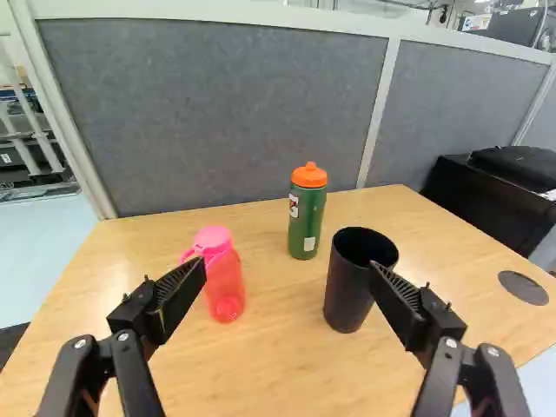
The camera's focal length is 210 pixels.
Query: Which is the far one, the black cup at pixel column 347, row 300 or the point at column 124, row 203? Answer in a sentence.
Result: The point at column 124, row 203 sits farther back.
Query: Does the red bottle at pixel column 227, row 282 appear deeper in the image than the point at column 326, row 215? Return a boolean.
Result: false
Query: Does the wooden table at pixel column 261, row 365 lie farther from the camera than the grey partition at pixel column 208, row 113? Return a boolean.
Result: false
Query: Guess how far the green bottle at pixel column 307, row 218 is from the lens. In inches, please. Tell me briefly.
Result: 16.5 inches or so.
